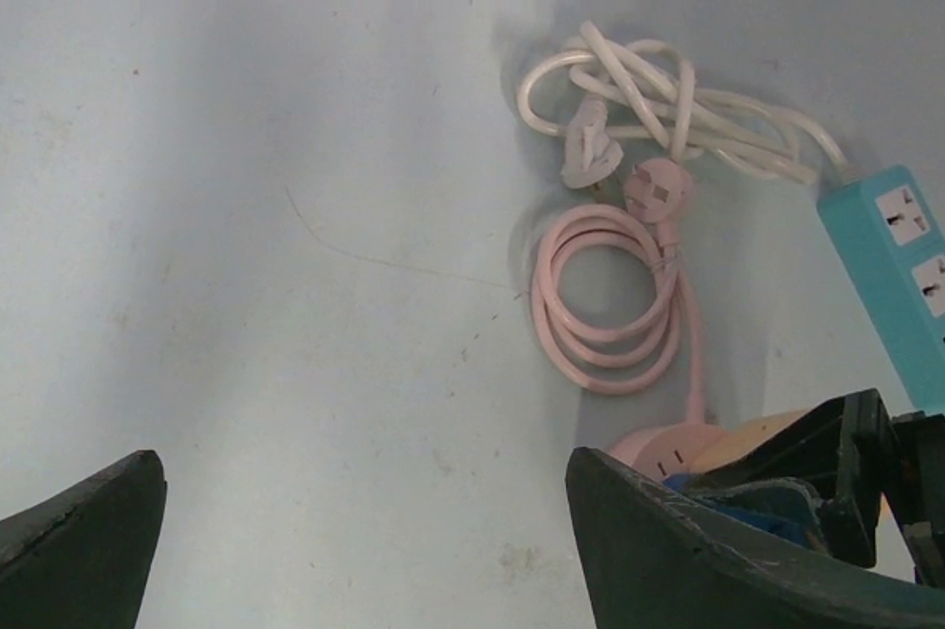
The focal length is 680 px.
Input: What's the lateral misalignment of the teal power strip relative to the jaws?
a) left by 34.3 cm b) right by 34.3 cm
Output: b
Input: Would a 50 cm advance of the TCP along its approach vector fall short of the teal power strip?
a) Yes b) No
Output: b
